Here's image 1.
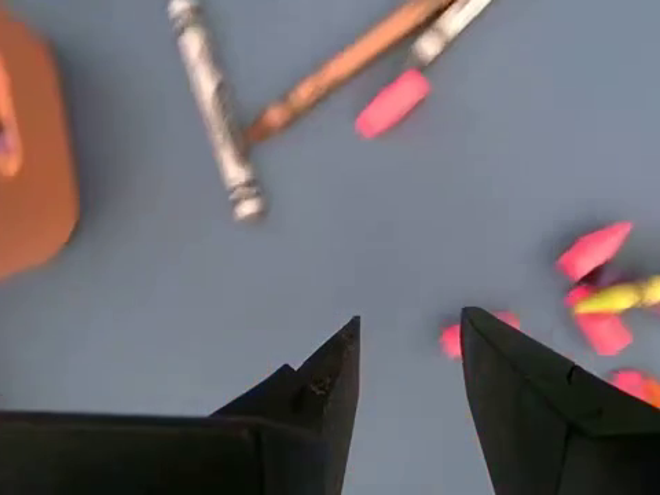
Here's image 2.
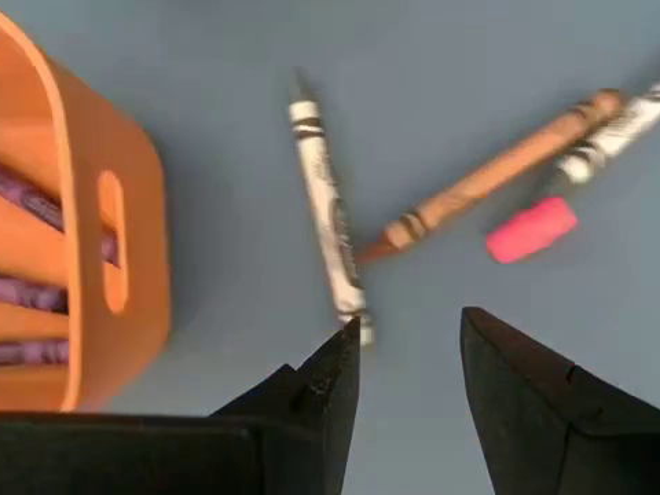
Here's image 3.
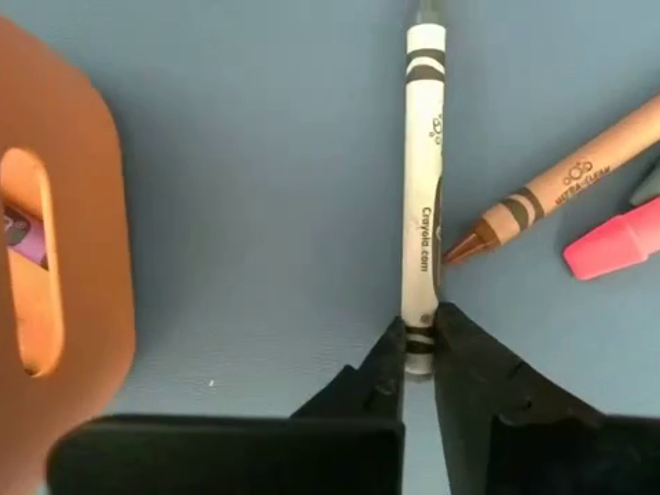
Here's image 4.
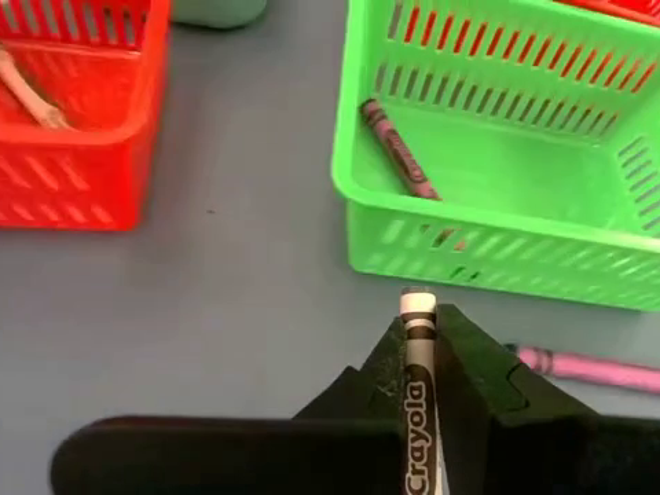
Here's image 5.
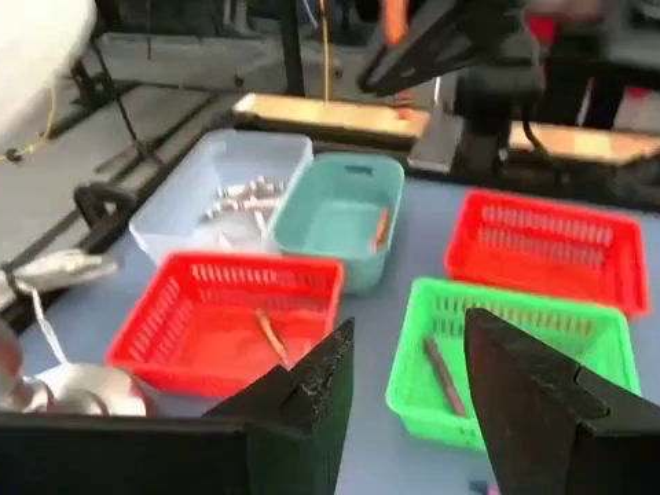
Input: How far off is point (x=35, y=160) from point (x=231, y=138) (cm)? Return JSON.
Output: {"result_cm": 215.6}
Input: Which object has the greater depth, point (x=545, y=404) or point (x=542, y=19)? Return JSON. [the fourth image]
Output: {"result": "point (x=542, y=19)"}
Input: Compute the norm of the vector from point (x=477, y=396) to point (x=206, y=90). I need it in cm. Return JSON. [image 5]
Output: {"result_cm": 289.1}
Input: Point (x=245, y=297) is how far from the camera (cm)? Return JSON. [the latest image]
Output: {"result_cm": 40.0}
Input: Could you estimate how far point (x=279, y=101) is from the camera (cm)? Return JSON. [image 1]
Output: {"result_cm": 15.9}
